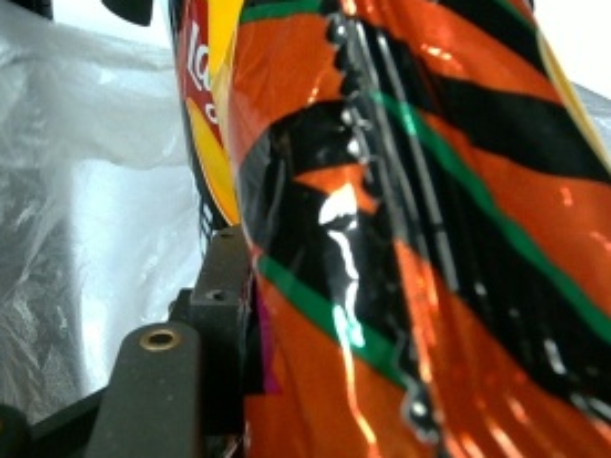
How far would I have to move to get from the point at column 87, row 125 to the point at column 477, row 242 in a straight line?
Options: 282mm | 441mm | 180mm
180mm
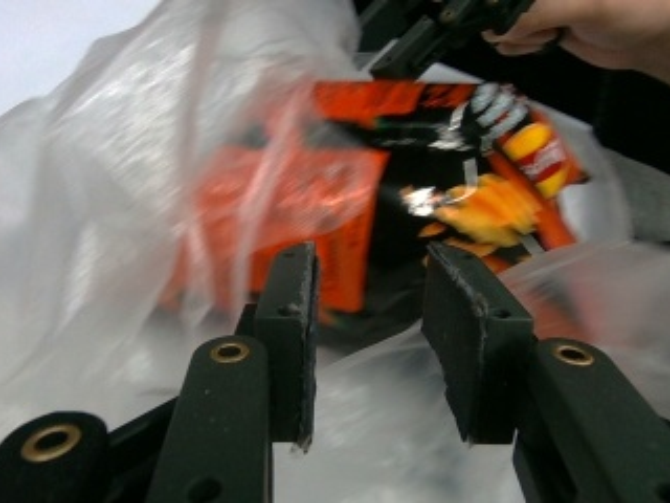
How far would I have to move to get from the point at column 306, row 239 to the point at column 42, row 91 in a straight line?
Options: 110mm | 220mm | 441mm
220mm
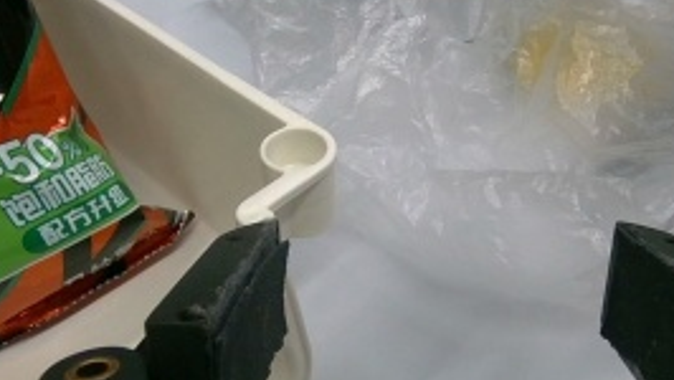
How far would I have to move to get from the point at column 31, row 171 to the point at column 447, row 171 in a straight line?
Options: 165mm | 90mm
165mm
